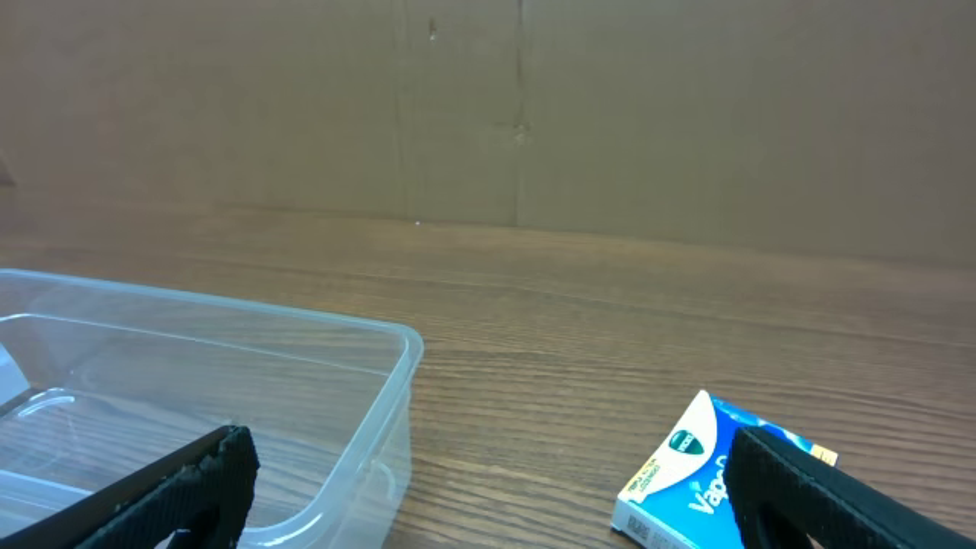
[INFO] TCP lateral offset to the container at x=141, y=365: left 25 cm
